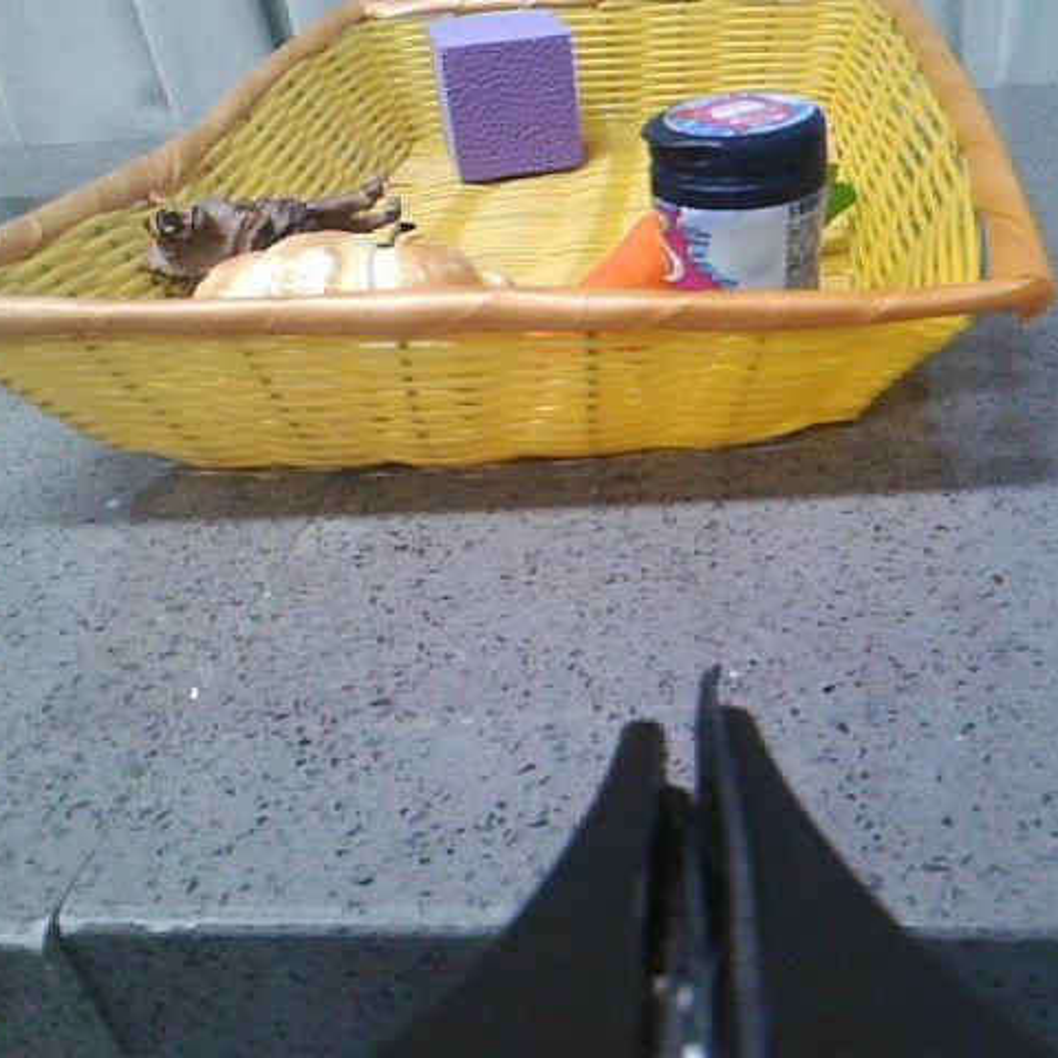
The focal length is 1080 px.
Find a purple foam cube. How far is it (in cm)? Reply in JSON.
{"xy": [508, 89], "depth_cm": 49.8}
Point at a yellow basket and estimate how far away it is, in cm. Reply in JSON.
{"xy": [547, 364], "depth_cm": 26.4}
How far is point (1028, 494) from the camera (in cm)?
28.1
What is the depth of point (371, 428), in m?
0.288
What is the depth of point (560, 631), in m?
0.248
